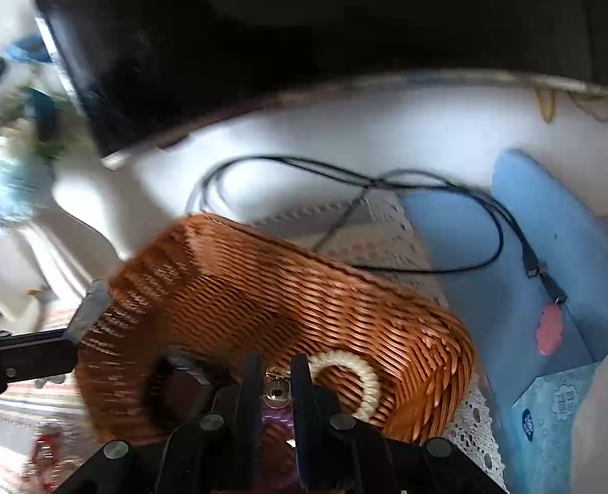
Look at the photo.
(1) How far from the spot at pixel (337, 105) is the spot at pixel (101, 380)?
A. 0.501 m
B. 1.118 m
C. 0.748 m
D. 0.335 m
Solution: D
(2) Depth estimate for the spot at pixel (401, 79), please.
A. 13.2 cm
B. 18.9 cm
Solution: B
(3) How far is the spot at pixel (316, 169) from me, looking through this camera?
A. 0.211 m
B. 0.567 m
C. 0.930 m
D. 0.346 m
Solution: D
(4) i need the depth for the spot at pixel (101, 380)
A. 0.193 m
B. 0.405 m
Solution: A
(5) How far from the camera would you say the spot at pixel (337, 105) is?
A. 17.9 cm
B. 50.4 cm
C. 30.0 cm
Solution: C
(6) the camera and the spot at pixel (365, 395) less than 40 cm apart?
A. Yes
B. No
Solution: A
